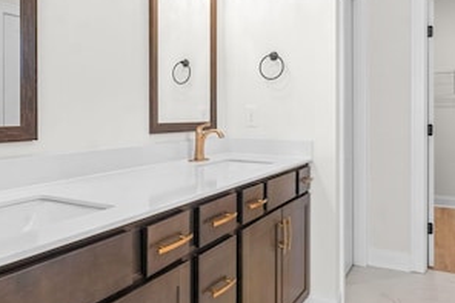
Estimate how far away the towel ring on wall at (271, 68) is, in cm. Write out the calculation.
Opposite edges: (272, 50), (272, 81)
True size ~ 17.5 cm
Size in pixels = 81 - 50 = 31 px
Focal length ~ 430 px
Distance from the camera = focal length * true size / size in pixels = 430 * 17.5 / 31 = 242.7 cm
